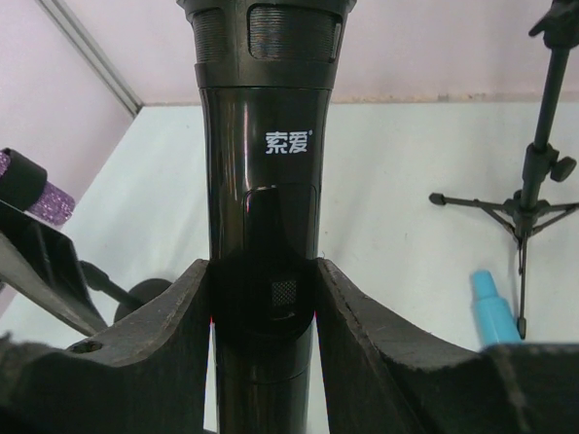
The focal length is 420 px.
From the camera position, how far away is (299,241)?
0.398 ft

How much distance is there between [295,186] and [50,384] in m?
0.084

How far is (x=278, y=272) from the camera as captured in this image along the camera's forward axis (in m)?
0.121

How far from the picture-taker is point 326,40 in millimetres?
107

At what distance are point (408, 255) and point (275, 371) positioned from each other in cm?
41.4

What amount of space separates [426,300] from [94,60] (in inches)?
31.00

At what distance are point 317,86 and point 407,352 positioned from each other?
0.070 metres

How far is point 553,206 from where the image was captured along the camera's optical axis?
449 millimetres

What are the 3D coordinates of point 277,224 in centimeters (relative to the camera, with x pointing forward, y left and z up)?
(11.6, 0.3, -0.2)

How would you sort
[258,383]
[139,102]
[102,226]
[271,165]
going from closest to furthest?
[271,165], [258,383], [102,226], [139,102]

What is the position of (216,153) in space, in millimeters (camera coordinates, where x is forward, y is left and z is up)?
(114, 20, 17)

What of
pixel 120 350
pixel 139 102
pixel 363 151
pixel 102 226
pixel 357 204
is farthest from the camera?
pixel 139 102

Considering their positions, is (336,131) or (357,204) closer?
(357,204)

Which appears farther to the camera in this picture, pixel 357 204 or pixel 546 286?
pixel 357 204

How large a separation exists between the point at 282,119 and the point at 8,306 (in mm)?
815

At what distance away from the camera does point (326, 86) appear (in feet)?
0.369

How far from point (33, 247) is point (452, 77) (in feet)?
1.986

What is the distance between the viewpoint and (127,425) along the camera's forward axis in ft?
0.188

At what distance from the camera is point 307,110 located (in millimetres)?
110

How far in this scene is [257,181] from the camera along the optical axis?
0.365 ft

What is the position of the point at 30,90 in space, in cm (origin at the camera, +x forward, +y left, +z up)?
(75.5, 48.6, 23.7)

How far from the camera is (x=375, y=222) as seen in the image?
0.560 metres

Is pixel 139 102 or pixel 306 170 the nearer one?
pixel 306 170
